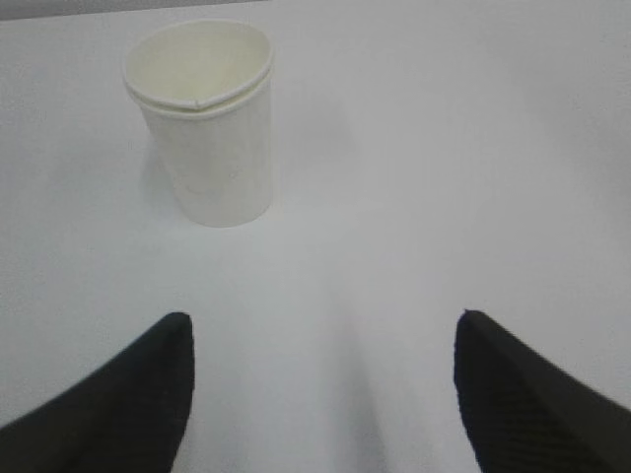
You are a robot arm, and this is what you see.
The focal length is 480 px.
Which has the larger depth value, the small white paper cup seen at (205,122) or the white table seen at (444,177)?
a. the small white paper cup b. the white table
b.
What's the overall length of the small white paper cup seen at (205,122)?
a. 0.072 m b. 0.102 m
b.
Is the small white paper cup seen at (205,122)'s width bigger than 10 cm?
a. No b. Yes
a.
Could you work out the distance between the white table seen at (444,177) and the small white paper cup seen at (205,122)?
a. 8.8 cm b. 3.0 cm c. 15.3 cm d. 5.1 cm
c.
